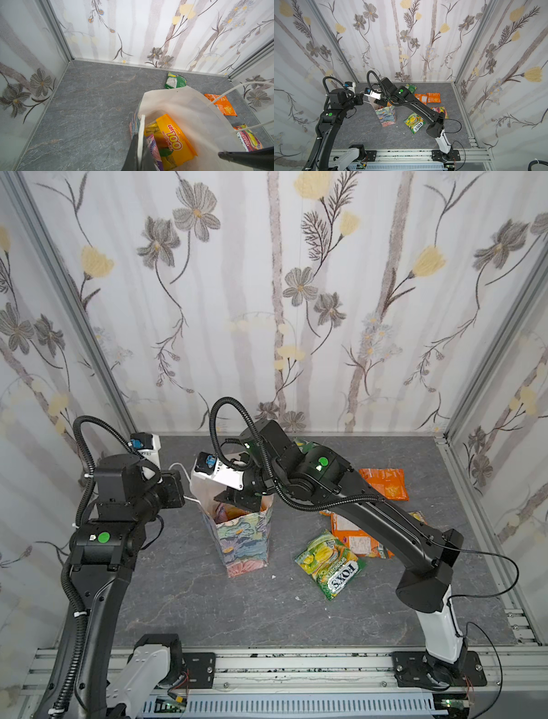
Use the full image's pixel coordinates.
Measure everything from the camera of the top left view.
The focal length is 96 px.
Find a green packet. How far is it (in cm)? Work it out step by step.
Position in the image: (175, 80)
Edge pixels: (166, 80), (186, 85)
Size in pixels = sqrt((186 - 166)^2 + (85 - 80)^2) = 21 px
Real size: about 12.4 cm
Distance from the camera = focal length * real size / size in pixels = 96 * 12.4 / 21 = 56.7 cm
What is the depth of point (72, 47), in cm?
52.6
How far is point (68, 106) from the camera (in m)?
0.399
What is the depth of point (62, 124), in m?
0.360
